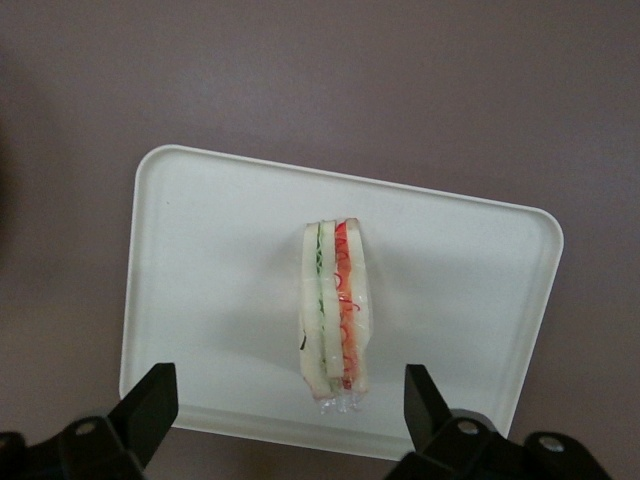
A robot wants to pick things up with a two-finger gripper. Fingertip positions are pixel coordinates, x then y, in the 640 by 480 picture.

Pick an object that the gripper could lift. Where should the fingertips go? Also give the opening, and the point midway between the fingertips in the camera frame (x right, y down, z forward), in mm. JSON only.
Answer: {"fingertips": [[286, 312], [380, 313]], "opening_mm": 77, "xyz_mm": [9, 56, 319]}

